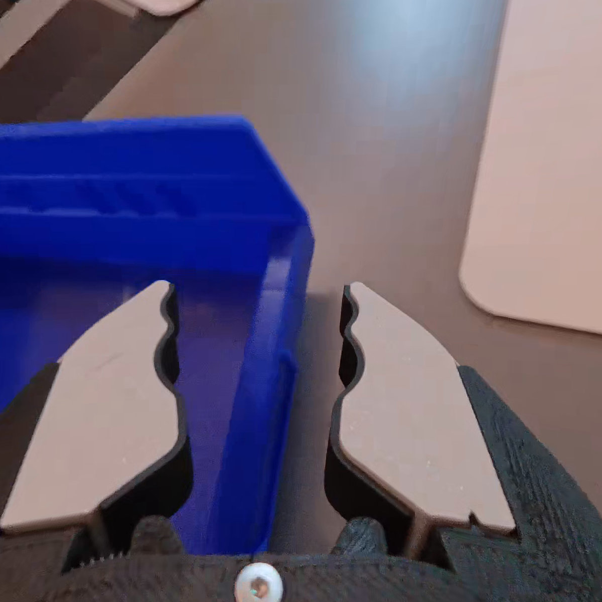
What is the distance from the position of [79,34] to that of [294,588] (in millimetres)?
449

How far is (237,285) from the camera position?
0.229m

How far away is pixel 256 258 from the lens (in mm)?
214

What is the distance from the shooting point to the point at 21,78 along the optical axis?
34.2cm

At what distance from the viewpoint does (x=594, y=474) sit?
0.173 meters

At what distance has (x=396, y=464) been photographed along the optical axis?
71 millimetres

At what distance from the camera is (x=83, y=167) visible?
0.172 meters

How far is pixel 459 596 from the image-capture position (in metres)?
0.051

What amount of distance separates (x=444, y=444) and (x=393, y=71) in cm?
25.6

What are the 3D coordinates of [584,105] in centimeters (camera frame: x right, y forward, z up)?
(14.6, 23.2, 10.1)

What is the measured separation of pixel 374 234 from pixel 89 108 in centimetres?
25.3

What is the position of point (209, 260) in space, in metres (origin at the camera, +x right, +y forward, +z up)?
(-0.053, 0.225, 0.022)

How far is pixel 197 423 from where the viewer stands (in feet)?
0.672

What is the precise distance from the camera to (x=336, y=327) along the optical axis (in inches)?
8.38

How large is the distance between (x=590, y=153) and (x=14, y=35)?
1.571ft

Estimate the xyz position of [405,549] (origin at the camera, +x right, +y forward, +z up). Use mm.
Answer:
(16, 67, -41)

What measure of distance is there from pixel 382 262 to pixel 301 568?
0.183 m
